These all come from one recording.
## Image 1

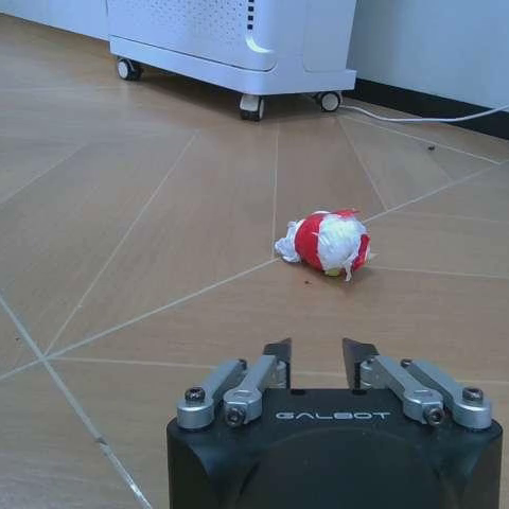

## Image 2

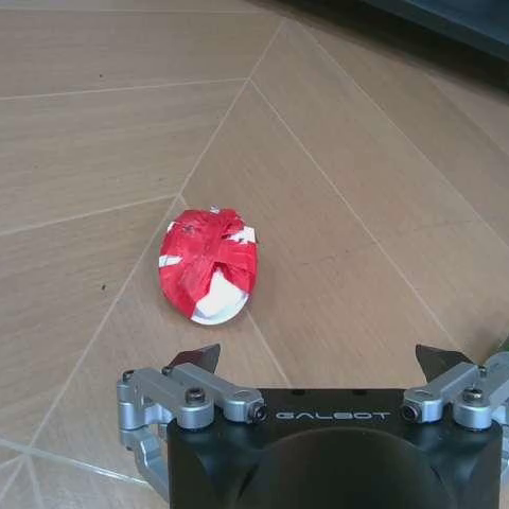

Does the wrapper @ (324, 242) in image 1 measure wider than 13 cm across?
Nope.
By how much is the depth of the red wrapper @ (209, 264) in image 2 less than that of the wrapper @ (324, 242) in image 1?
8 cm.
